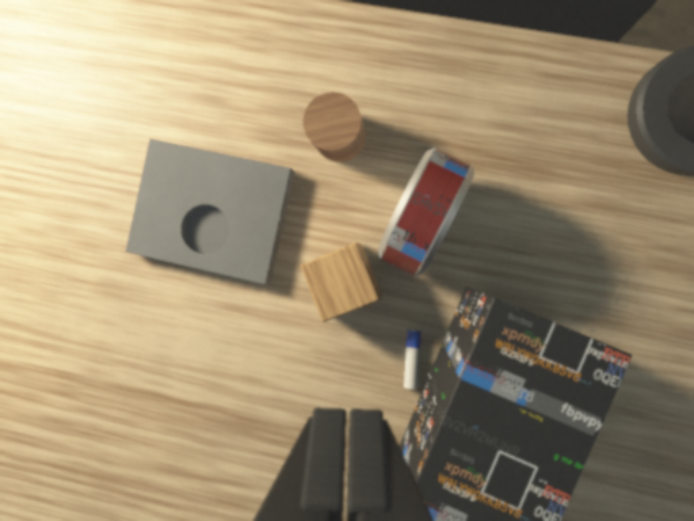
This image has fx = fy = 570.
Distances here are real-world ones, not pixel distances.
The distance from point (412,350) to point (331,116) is 0.181 meters.
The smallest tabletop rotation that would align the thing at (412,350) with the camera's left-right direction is 87°.
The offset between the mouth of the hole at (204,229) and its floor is 0.010 meters.
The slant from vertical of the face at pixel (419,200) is 88°.
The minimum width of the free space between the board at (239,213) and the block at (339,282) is 0.028 meters.
